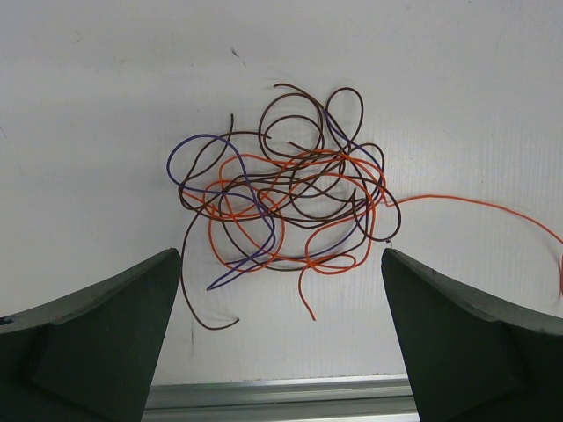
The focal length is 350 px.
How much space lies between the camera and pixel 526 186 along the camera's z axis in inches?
10.99

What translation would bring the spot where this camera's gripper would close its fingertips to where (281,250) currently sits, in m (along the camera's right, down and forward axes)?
(0.009, 0.007, 0.135)

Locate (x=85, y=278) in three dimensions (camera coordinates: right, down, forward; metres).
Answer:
(-0.152, 0.047, 0.284)

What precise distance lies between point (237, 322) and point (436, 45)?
27.4 cm

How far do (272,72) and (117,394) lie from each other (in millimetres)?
234

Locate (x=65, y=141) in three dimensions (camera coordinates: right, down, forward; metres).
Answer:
(-0.159, -0.062, 0.266)

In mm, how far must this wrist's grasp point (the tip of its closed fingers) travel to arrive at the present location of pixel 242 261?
137

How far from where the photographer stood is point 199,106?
10.39 inches

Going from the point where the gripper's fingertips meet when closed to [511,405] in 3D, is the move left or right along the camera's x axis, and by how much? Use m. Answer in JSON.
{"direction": "right", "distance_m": 0.049}

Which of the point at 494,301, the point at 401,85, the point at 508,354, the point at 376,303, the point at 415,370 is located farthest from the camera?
the point at 376,303

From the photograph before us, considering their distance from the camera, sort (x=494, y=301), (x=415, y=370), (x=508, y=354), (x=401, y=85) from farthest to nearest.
(x=401, y=85) → (x=415, y=370) → (x=494, y=301) → (x=508, y=354)

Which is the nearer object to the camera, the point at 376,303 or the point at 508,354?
the point at 508,354

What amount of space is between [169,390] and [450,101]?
1.116 feet

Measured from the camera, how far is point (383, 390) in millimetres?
310

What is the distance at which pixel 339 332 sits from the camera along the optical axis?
0.298 m

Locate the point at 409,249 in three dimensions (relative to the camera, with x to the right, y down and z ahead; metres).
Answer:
(0.115, 0.024, 0.286)

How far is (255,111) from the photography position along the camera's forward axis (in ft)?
0.870

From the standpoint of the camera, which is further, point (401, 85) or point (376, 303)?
point (376, 303)

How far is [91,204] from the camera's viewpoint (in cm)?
27.4

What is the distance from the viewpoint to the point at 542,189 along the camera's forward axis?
0.280 m

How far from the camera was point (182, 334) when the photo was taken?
0.969ft

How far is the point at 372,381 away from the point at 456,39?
0.969 ft

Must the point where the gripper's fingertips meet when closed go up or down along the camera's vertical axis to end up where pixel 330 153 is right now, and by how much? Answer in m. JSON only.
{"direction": "up", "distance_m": 0.070}

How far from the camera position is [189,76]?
260mm

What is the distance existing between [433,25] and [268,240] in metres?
0.210

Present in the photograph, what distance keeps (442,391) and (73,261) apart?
0.924 feet

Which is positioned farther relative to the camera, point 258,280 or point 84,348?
point 258,280
